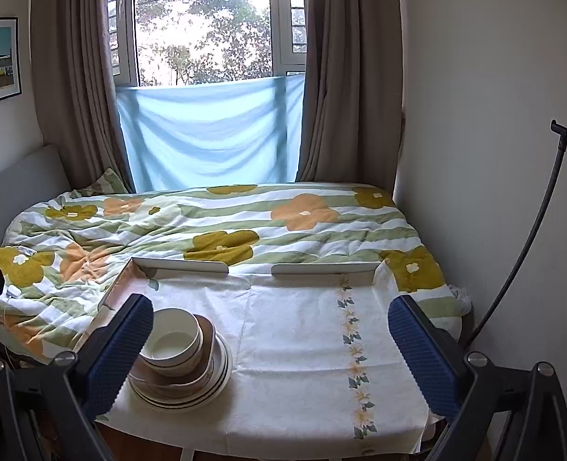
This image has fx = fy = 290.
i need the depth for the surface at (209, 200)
1.38 metres.
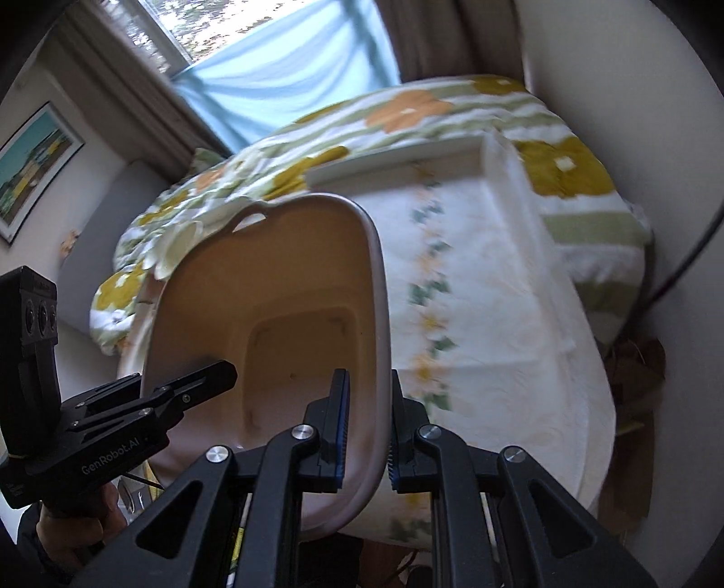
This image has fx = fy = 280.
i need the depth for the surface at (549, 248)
0.17 metres.
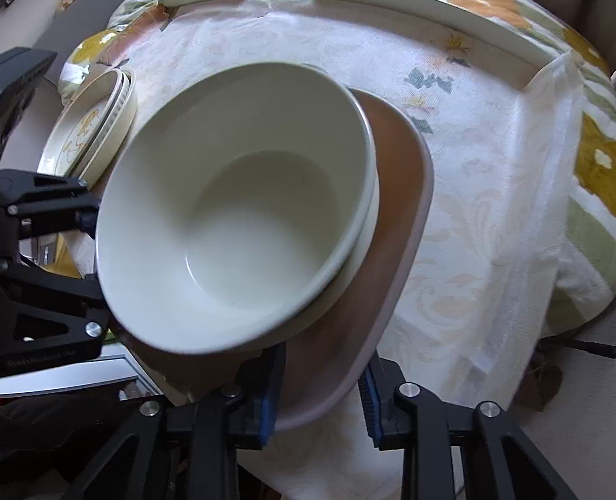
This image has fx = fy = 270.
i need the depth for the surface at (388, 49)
0.18 metres.
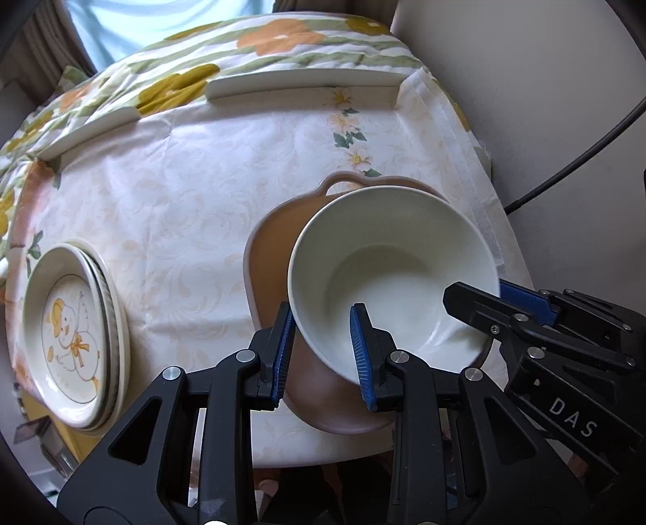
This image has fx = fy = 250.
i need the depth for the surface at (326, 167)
0.25 metres.
